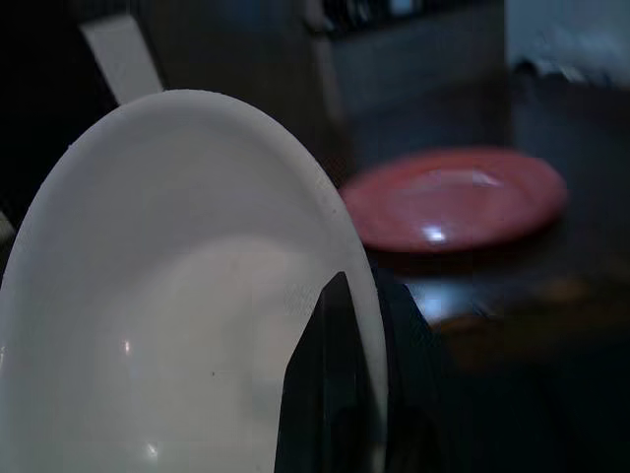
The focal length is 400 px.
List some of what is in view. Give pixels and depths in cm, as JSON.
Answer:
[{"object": "bowl", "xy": [177, 295], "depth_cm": 13.7}]

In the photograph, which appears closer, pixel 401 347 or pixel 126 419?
pixel 401 347

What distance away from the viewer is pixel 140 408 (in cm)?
13.1

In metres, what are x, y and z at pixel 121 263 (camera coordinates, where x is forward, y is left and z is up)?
(0.137, 0.067, -0.012)

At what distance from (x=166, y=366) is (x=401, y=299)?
0.295 feet

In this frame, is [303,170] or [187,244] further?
[187,244]

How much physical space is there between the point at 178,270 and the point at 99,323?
0.106 feet

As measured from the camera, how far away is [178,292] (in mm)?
137

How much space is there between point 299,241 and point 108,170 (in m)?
0.06

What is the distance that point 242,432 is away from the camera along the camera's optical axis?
125 millimetres

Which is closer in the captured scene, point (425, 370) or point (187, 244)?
point (425, 370)

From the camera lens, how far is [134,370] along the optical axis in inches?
5.25

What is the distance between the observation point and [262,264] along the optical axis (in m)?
0.13

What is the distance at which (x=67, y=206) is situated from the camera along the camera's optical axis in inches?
4.74

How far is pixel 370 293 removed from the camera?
77 mm

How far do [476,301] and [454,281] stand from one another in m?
0.02

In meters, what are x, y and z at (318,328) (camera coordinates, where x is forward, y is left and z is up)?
(0.076, 0.000, -0.019)

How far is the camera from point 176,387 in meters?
0.13
